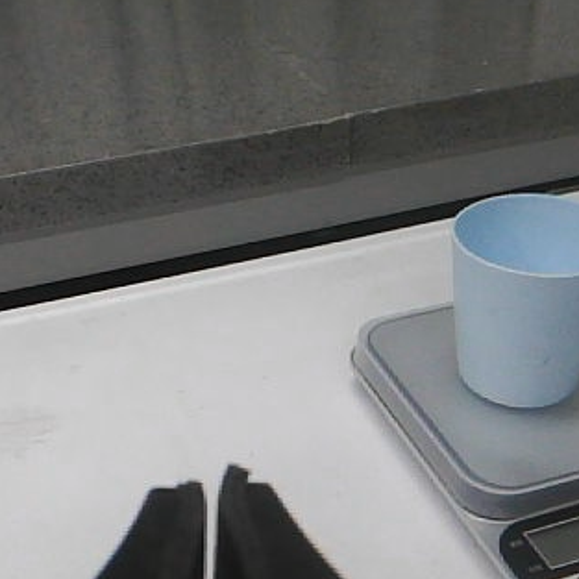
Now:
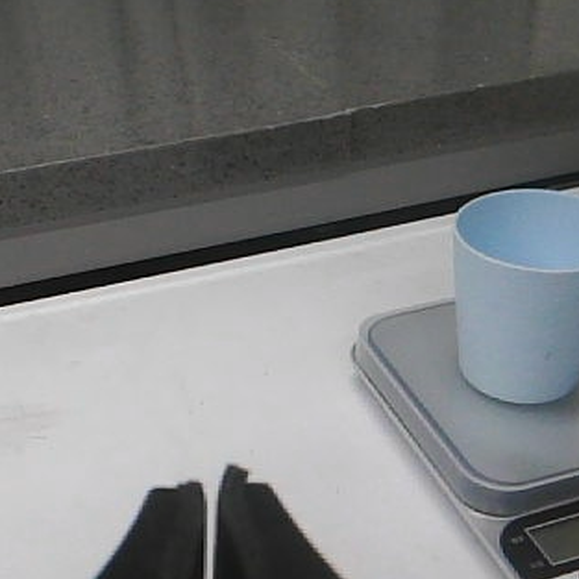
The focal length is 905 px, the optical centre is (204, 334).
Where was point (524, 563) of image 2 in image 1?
[523, 567]
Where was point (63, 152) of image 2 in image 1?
[64, 157]
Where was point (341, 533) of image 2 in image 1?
[340, 537]
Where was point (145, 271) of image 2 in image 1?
[146, 274]
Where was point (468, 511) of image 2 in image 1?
[467, 515]
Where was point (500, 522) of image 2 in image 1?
[499, 526]
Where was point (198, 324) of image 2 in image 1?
[198, 328]
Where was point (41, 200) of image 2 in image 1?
[42, 205]
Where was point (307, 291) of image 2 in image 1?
[307, 295]
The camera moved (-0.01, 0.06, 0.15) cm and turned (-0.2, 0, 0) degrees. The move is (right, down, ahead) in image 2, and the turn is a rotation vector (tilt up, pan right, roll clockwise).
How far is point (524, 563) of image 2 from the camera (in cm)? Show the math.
In image 1: (523, 567)
Lens distortion: small
Corrected for the turn = (523, 567) rotated by (0.2, 0, 0) degrees = (523, 564)
Parallax in x = 523 - 524 = -1 px, too small to triangulate
Depth by eye: about 38.1 cm
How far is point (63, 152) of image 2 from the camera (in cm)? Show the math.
In image 1: (64, 157)
Lens distortion: small
Corrected for the turn = (64, 157) rotated by (0.2, 0, 0) degrees = (64, 154)
Parallax in y = 154 - 152 = 2 px, too small to triangulate
Depth by eye: about 57.7 cm
